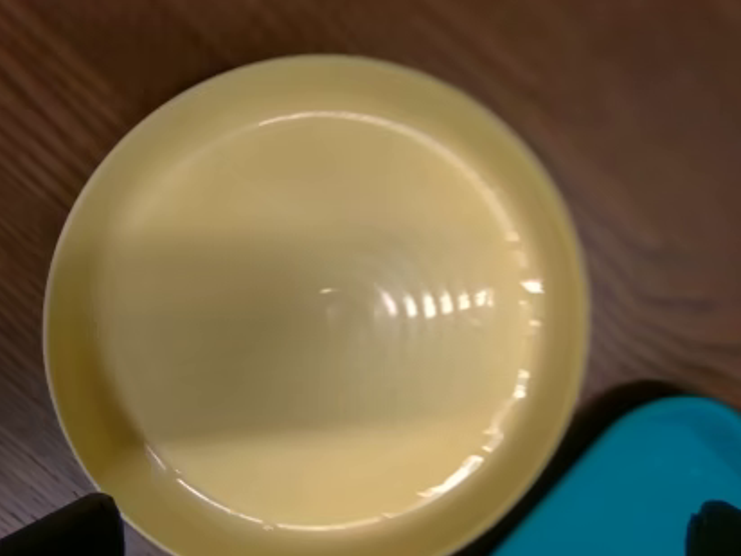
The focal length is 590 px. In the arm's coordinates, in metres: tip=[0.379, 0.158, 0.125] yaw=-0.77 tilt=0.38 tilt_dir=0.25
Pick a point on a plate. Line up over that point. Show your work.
Plate: pixel (317, 308)
Going straight down, the gripper lands at: (332, 362)
Offset right in the picture ≈ -0.006 m
Offset up in the picture ≈ 0.021 m
Picture right, in the arm's axes = (cos(yaw), sin(yaw)) = (cos(-0.77), sin(-0.77)) = (0.718, -0.696)
Picture up, in the arm's axes = (-sin(yaw), cos(yaw)) = (0.696, 0.718)
Move = offset right × picture right + offset up × picture up = -0.006 × (0.718, -0.696) + 0.021 × (0.696, 0.718) = (0.010, 0.019) m
New position = tip + move = (0.379, 0.158) + (0.010, 0.019) = (0.389, 0.177) m
Distance to move = √(0.010² + 0.019²) = 0.021 m
Lined up before moving (within 0.02 m)? 0.021 ≥ 0.02, so no
